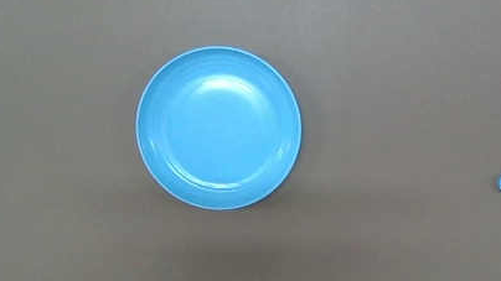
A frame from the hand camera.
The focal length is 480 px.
The breadth of the blue plate at 218,113 is about 197 millimetres.
The distance between the lens and the blue plate at 218,113 is 593 millimetres.
